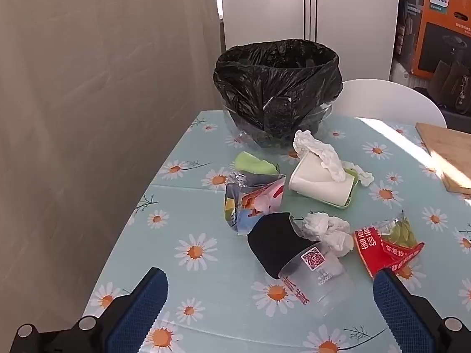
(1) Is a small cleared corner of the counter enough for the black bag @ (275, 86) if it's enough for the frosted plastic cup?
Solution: No
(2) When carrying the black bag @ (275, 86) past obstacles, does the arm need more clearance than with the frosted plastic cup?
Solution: Yes
